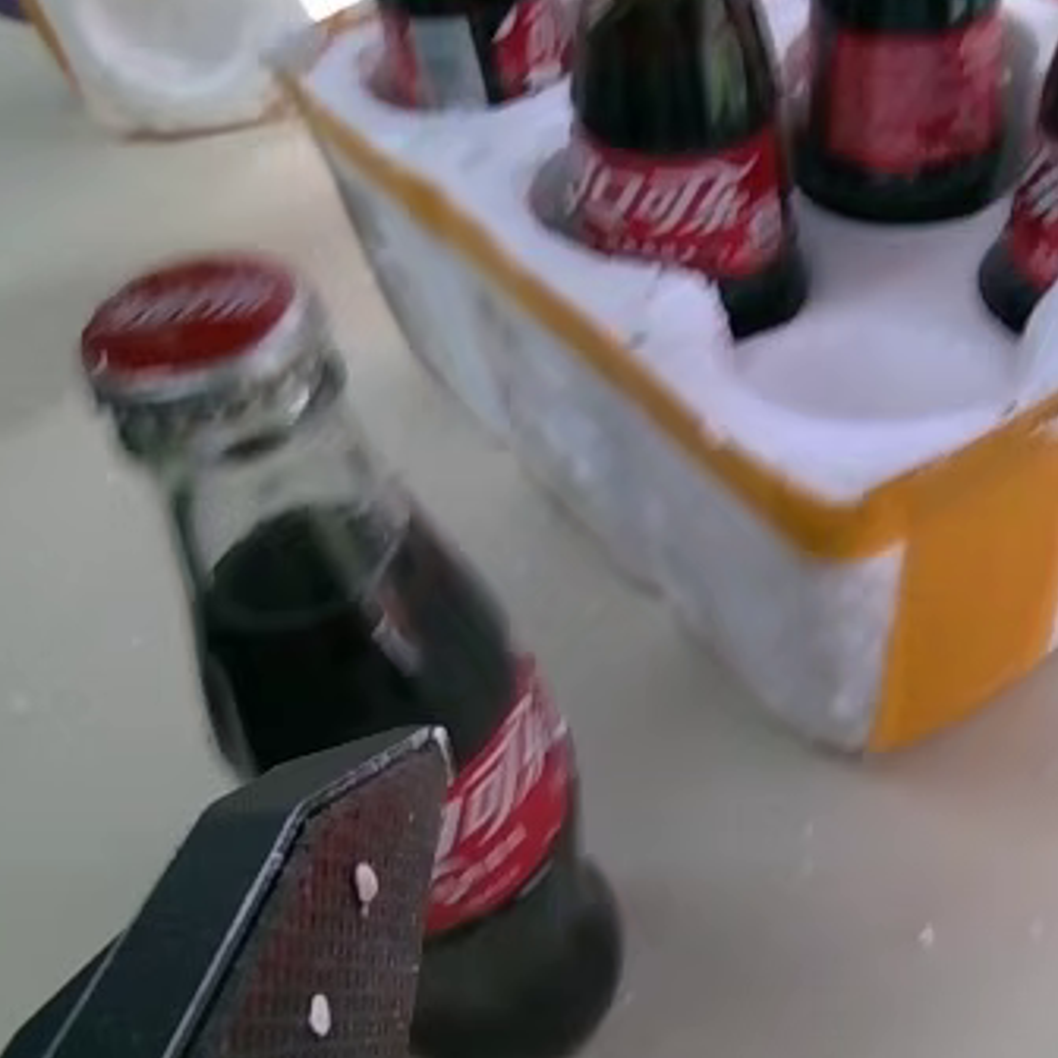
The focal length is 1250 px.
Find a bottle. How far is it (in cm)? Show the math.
Pixel: (344, 625)
Edges: (221, 745), (484, 588)
Apparent size = sqrt((484 - 221)**2 + (745 - 588)**2) = 306 px
Physical size ~ 4.5 cm
Distance = focal length * physical size / apparent size = 1250 * 4.5 / 306 = 18.4 cm
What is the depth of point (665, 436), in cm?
25.9
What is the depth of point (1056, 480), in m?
0.253
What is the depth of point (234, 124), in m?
0.540
